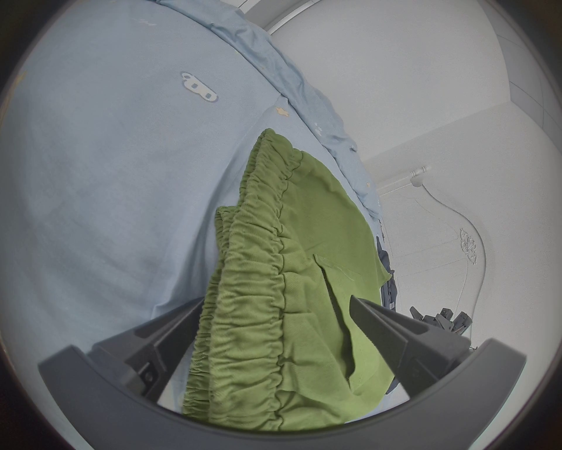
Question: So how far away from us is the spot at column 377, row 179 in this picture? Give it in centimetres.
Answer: 131.2 centimetres.

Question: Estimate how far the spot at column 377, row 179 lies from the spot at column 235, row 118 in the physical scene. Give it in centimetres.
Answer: 158.0 centimetres.

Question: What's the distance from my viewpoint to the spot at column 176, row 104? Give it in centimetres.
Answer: 8.9 centimetres.

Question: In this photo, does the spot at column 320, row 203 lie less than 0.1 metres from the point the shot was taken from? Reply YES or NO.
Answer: NO.

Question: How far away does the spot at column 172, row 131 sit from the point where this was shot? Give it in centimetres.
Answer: 8.3 centimetres.

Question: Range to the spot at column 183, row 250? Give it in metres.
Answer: 0.069 metres.

